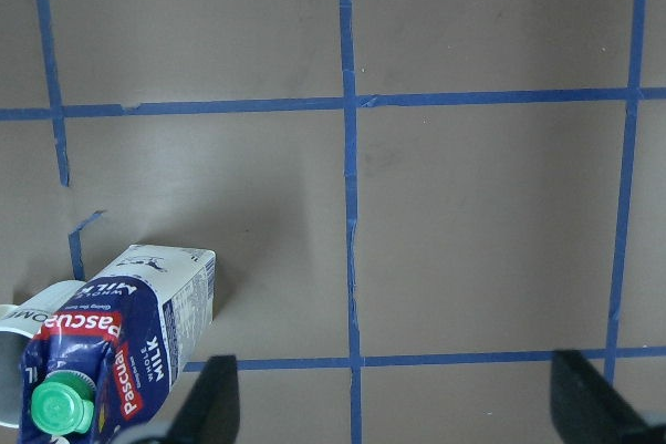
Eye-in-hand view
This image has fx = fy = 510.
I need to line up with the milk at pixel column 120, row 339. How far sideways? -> 14.8 centimeters left
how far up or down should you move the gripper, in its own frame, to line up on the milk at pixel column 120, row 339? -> 5.1 centimeters down
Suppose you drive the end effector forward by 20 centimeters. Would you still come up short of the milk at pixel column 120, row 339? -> no
